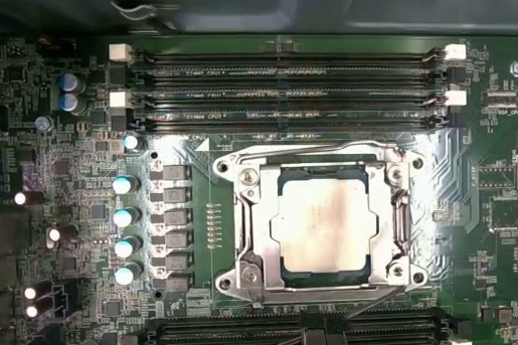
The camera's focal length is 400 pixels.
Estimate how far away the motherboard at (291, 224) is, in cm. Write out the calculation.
Physical size ≈ 14.7 cm
Edges: (291, 35), (291, 339)
Size in the image = 339 − 35 = 304 px
Depth = focal length × physical size ÷ size in the image = 400 × 14.7 ÷ 304 = 19.3 cm
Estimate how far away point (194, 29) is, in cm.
18.8
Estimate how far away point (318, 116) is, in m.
0.191
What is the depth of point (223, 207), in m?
0.191
